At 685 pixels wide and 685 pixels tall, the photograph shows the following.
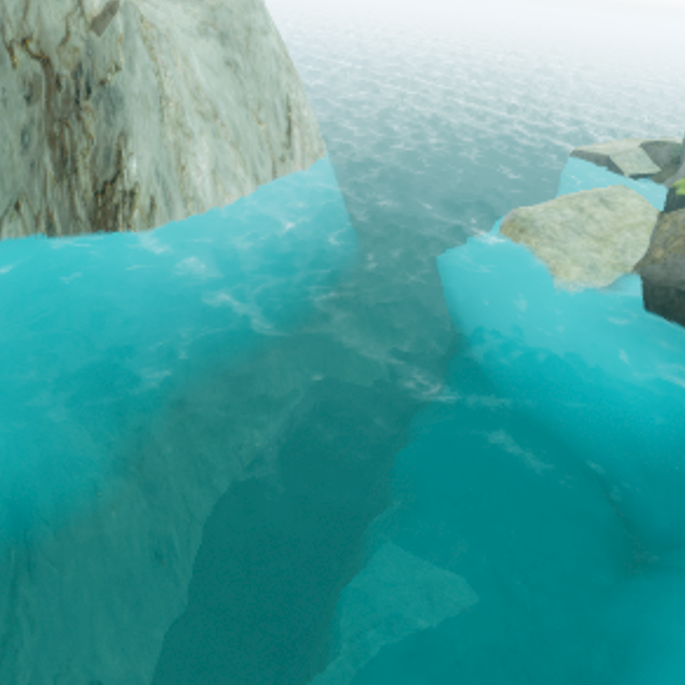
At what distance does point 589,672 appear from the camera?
562 inches

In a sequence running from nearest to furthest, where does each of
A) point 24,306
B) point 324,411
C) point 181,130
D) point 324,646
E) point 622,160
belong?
point 324,646 → point 24,306 → point 181,130 → point 324,411 → point 622,160

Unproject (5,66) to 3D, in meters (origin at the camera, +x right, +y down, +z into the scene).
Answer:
(-8.46, -7.14, 19.64)

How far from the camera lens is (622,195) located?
2437cm

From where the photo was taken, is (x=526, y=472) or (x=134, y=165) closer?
(x=526, y=472)

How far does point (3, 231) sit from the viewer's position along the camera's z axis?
20.5 m

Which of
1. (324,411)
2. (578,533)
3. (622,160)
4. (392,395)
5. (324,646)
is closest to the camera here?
(324,646)

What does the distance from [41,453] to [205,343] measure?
631cm

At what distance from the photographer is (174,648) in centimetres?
2051

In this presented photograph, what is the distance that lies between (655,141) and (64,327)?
25.9m

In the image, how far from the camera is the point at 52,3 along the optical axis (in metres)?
19.8

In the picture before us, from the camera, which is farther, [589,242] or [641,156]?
[641,156]

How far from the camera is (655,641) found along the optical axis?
13.8 metres

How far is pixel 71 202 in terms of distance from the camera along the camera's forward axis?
68.5ft

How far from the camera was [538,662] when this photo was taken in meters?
14.5

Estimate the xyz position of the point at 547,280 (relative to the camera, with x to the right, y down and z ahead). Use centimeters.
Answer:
(571, -176, 2023)

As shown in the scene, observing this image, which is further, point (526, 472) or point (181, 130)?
point (181, 130)

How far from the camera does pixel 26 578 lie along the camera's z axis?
17779mm

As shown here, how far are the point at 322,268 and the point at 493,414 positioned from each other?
10268 mm

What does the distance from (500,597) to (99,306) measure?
12.6 meters

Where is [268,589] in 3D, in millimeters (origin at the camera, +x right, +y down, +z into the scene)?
(-1771, 6413, 22505)

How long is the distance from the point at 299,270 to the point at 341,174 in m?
17.3

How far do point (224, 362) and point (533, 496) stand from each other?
10.2 meters
